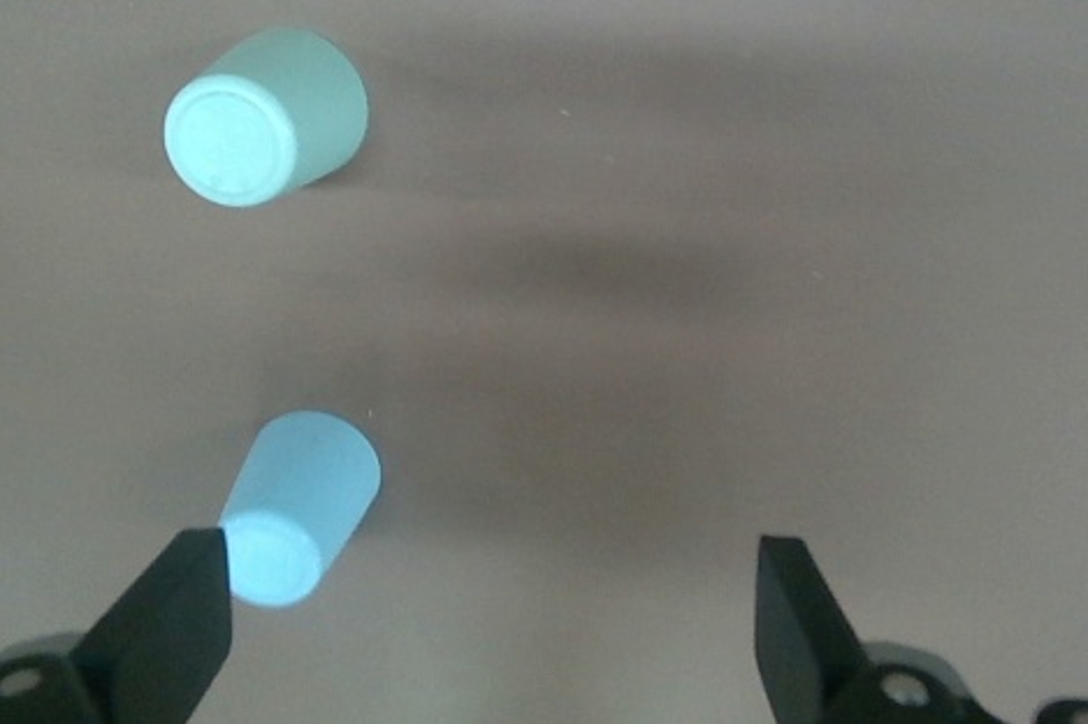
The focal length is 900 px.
(1) Looking at the blue cup located at (x=300, y=507), how wide is it, in m? Roughly is fine. Return JSON.
Solution: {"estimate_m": 0.07}
(2) How much length does the blue cup located at (x=300, y=507) have, in m? Roughly is fine. Return JSON.
Solution: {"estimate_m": 0.10}
(3) How far off is the mint cup located at (x=267, y=114) from whoever took this picture, in m? Roughly is fine. Return JSON.
Solution: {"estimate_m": 0.36}
(4) Can you measure the blue cup located at (x=300, y=507) to the mint cup located at (x=267, y=114), in m? Roughly is fine. Return JSON.
Solution: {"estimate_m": 0.20}
